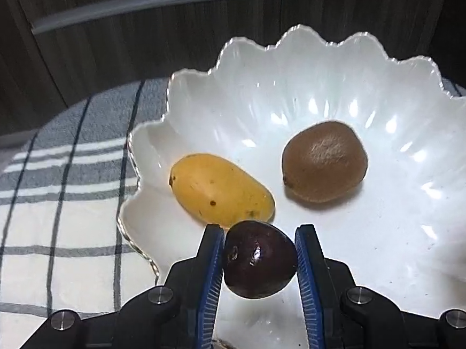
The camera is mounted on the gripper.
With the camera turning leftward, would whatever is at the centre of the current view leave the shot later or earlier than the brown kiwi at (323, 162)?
Later.
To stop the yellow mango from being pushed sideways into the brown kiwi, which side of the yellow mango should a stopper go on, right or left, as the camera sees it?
Right.
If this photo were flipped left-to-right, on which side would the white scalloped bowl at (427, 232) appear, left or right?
Left.
